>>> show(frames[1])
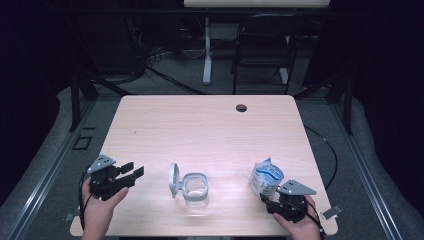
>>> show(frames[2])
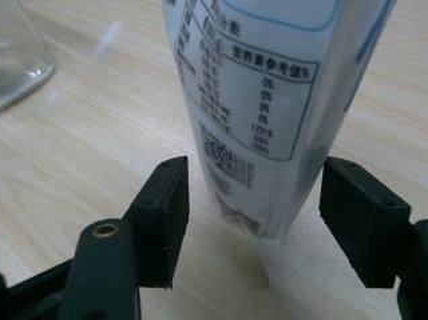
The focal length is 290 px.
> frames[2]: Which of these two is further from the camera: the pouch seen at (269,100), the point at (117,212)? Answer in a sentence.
Of the pair the pouch seen at (269,100) and the point at (117,212), the one farther out is the point at (117,212).
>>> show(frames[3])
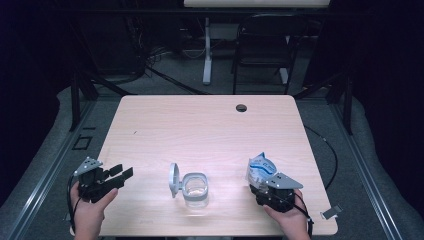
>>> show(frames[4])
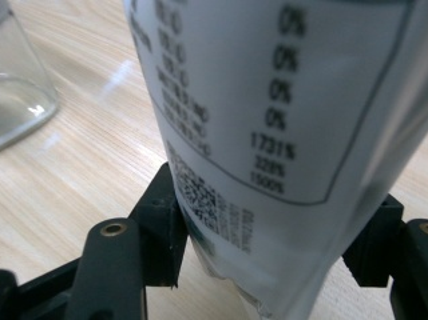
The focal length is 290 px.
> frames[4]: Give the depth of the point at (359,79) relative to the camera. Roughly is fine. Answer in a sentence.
The point at (359,79) lies at roughly 3 cm from the camera.
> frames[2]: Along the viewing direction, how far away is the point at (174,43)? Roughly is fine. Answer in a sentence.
Looking through the camera, the point at (174,43) is about 7 cm away.
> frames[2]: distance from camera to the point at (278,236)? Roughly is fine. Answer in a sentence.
The camera's distance to the point at (278,236) comes out to 10 cm.
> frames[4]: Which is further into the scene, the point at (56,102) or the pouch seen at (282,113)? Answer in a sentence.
Of the point at (56,102) and the pouch seen at (282,113), the more distant from the viewpoint is the point at (56,102).
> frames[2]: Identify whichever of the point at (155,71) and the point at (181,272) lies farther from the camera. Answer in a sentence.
Between the point at (155,71) and the point at (181,272), the greater distance from the camera belongs to the point at (155,71).
